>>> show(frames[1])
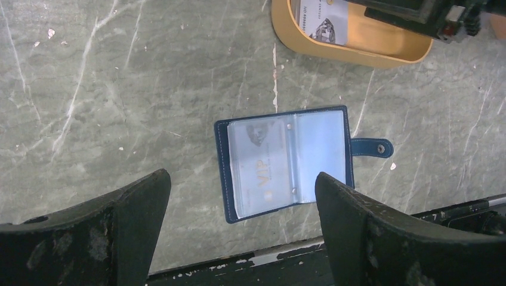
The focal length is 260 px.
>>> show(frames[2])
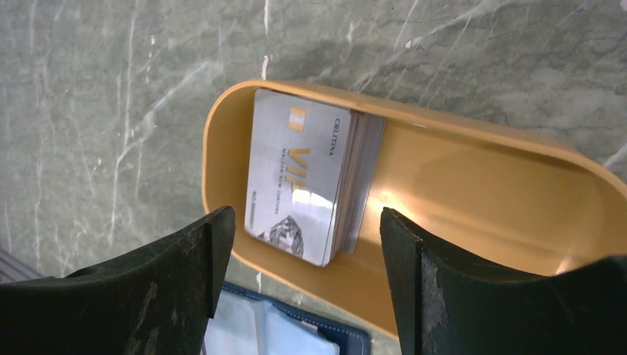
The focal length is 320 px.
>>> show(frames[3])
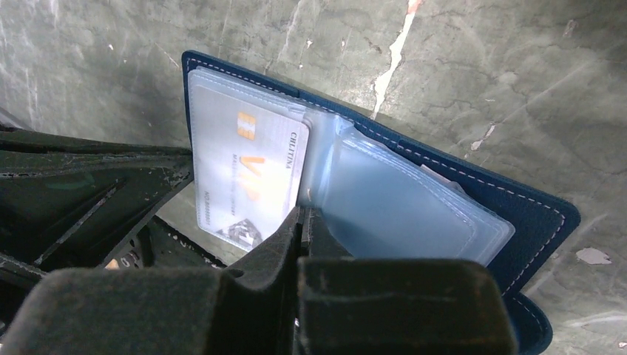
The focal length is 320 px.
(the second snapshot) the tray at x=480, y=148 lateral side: Right.
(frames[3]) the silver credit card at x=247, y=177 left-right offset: 2.8 cm left.
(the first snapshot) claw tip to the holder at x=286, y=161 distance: 12.7 cm.
